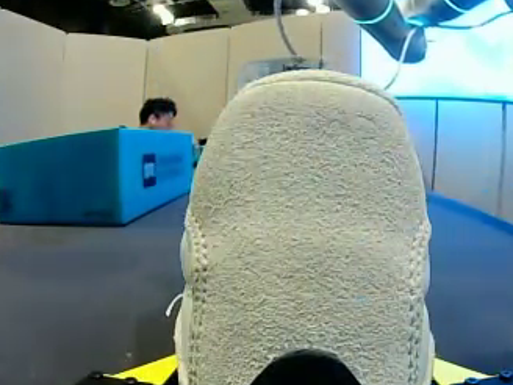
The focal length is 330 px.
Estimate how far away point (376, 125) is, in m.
0.091
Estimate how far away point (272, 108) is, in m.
0.089
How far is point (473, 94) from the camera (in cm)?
144.4
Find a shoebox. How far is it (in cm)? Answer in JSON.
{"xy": [99, 177], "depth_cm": 40.6}
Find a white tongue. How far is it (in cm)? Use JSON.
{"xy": [304, 246], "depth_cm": 8.4}
